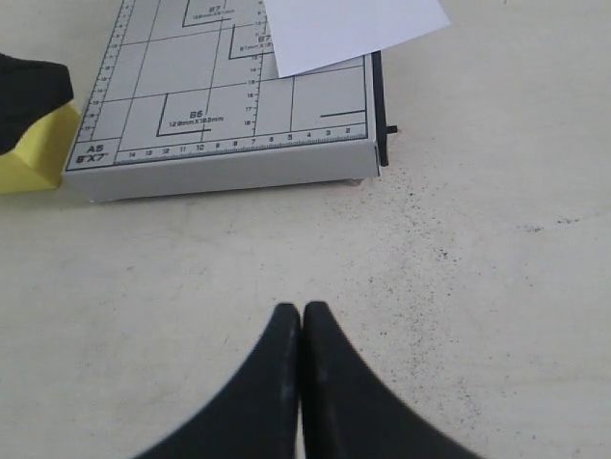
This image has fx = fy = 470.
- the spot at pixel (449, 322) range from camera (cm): 22
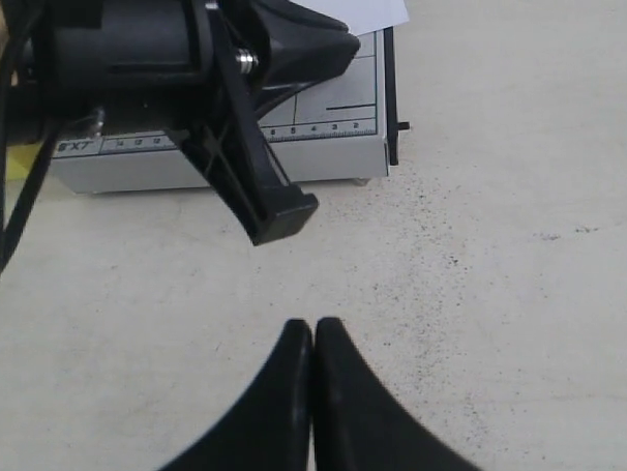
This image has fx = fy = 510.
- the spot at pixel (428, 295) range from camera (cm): 23
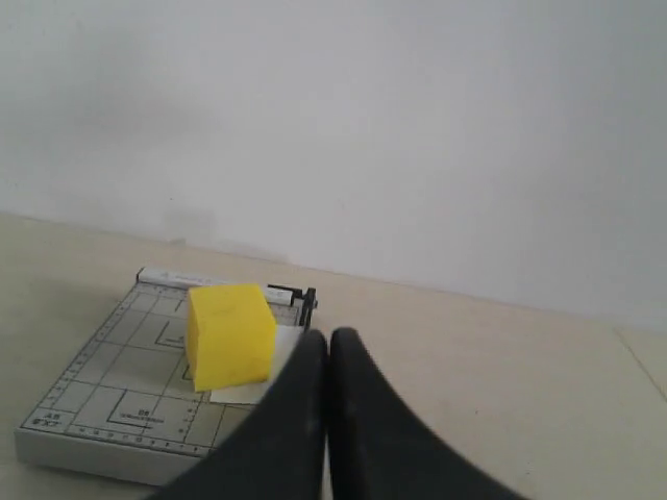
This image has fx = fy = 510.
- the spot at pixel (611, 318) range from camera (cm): 69
